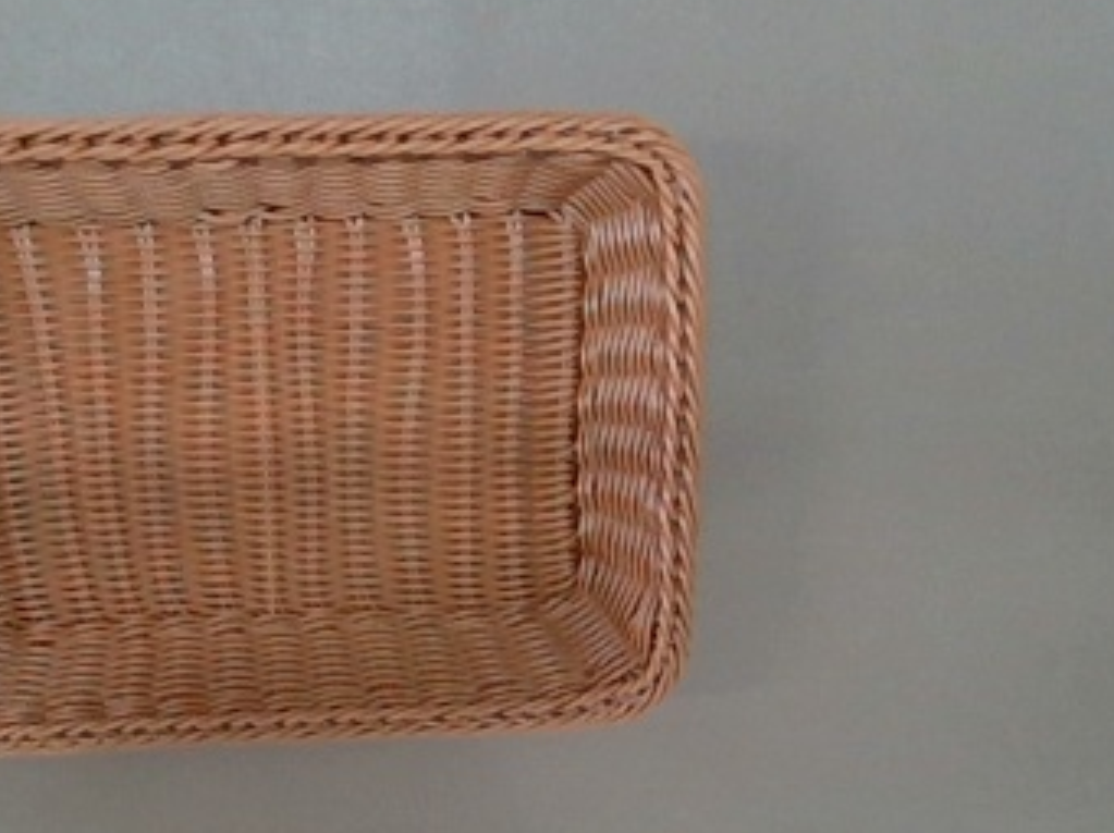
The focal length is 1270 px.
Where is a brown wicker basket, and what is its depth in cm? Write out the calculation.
Position in the image: (213, 426)
Endpoints: (233, 119), (251, 736)
Apparent size = sqrt((251 - 233)**2 + (736 - 119)**2) = 617 px
Actual size ~ 24.0 cm
Distance from the camera = focal length * actual size / apparent size = 1270 * 24.0 / 617 = 49.4 cm
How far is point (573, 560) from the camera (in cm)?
56.9
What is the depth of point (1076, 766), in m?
0.62
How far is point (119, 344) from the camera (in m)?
0.53
